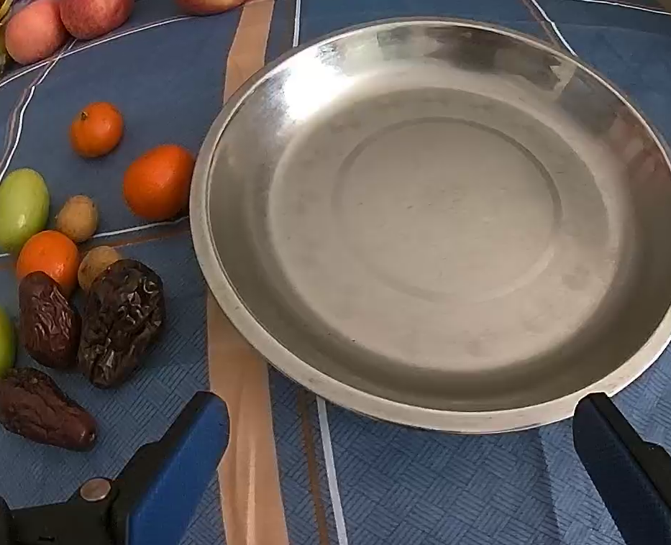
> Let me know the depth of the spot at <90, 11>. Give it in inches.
12in
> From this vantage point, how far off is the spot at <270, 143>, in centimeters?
22cm
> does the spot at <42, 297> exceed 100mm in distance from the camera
yes
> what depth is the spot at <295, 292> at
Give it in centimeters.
19cm
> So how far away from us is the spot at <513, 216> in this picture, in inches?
8in
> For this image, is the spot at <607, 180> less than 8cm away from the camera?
no
